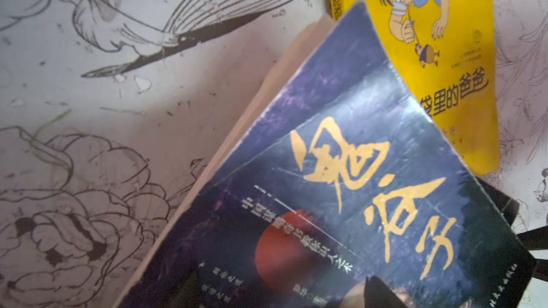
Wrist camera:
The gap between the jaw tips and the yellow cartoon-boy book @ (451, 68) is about 0.19 m.
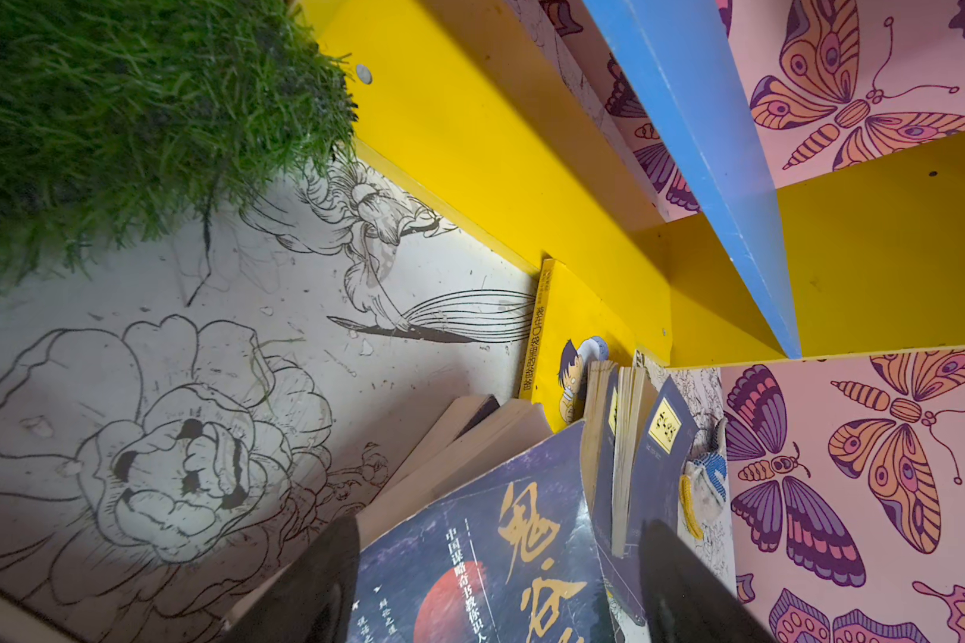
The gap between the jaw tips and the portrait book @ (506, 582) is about 0.11 m.
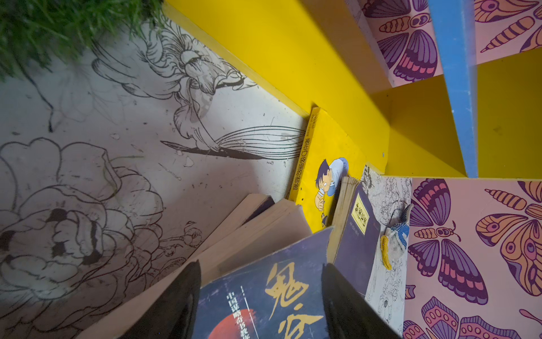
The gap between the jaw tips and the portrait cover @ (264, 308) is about 0.06 m.
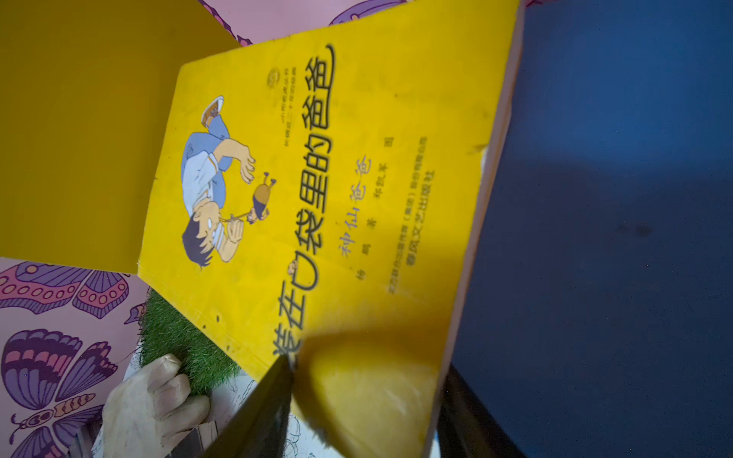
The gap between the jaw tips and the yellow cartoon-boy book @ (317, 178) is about 0.07 m.
